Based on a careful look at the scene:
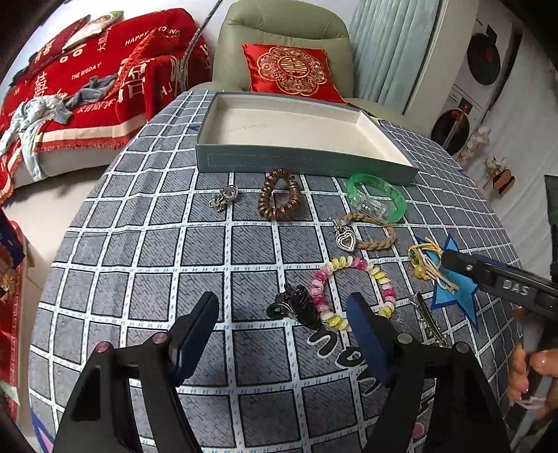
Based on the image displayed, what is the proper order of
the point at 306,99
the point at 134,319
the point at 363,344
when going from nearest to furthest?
1. the point at 363,344
2. the point at 134,319
3. the point at 306,99

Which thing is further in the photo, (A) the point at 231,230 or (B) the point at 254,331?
(A) the point at 231,230

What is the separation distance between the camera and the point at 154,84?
1.785ft

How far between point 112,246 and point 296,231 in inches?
6.57

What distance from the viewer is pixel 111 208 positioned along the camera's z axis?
0.553 feet

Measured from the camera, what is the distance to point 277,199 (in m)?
0.206

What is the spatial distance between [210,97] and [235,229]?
379 millimetres

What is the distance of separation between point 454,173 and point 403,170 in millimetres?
305

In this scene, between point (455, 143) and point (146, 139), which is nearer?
point (146, 139)

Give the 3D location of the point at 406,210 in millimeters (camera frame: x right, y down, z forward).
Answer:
(158, -35, 237)

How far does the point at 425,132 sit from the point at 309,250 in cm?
136.0

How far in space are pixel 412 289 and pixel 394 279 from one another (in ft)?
0.073

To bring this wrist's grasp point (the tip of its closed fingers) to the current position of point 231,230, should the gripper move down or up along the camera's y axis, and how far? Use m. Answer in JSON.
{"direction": "up", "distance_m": 0.041}

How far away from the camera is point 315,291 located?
14.8 cm

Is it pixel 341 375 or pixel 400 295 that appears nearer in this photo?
pixel 341 375

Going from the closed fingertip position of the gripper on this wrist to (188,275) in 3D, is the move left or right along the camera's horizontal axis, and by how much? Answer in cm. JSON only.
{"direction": "left", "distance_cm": 6.7}

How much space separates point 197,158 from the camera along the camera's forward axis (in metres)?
0.197

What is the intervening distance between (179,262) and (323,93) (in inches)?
35.84

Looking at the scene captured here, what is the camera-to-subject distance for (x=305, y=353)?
125 millimetres

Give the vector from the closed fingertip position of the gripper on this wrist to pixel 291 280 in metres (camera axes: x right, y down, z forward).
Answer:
(0.008, -0.004, 0.026)

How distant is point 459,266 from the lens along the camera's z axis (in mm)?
141

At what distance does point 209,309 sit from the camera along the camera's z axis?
0.314 ft

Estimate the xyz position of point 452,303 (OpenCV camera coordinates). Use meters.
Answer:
(0.179, 0.068, 0.164)

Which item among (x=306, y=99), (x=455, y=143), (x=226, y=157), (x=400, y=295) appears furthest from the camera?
(x=455, y=143)

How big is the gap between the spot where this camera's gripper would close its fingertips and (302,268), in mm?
39

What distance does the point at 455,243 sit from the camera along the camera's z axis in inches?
8.77

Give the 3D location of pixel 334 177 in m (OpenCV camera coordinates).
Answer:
(0.064, -0.074, 0.246)
